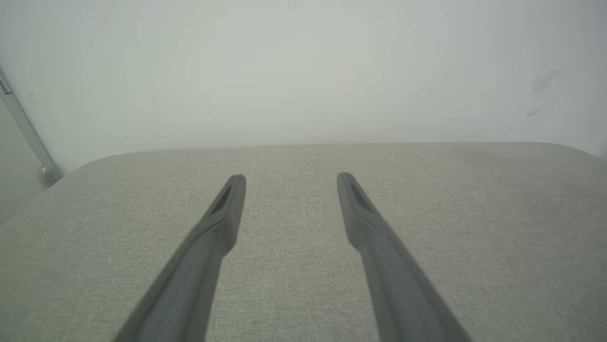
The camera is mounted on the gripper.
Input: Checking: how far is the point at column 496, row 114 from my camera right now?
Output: 66.9cm
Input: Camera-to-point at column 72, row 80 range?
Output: 52.4cm
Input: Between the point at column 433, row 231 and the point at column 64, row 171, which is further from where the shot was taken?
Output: the point at column 64, row 171
